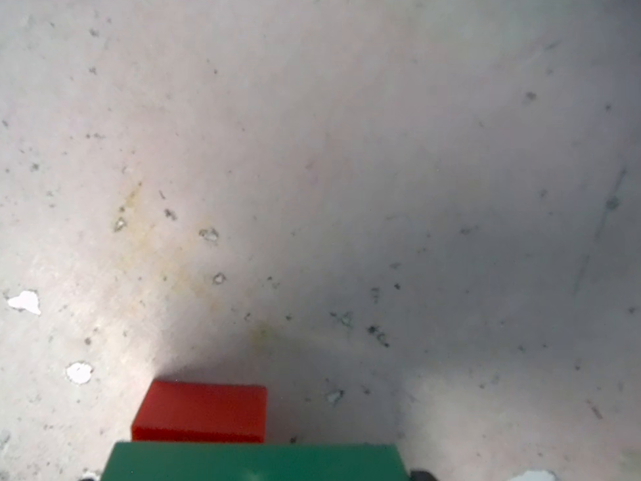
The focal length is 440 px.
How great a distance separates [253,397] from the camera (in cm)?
11.6

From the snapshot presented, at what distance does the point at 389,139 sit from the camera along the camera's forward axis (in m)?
0.108

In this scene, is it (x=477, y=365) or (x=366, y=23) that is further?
(x=477, y=365)

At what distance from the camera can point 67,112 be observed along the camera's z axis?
0.322 feet

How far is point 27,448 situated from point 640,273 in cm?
17.0

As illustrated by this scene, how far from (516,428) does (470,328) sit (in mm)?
31

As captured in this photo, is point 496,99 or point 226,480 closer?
point 226,480

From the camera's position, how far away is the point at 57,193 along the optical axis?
0.102 m

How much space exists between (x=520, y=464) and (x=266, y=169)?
102 millimetres

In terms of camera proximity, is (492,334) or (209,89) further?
(492,334)

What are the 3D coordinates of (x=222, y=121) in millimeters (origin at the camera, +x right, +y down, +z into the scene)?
(-24, -26, 103)

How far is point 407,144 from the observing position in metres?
0.109

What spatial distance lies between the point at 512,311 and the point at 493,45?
0.060 metres

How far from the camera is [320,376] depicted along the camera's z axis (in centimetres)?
12.1

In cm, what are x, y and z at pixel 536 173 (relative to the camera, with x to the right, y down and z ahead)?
(4.9, -1.5, 11.4)

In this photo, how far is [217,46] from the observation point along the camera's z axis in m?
0.099

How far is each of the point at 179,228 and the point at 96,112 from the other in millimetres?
33

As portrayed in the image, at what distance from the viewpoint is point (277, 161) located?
107mm

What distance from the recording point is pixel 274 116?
0.104 m

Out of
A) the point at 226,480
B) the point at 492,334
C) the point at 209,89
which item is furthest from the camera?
the point at 492,334

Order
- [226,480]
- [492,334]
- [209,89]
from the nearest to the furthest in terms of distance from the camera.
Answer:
1. [226,480]
2. [209,89]
3. [492,334]

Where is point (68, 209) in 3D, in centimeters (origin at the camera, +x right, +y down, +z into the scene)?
(-6.4, -0.7, 10.3)

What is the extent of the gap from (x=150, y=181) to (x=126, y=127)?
0.013 metres
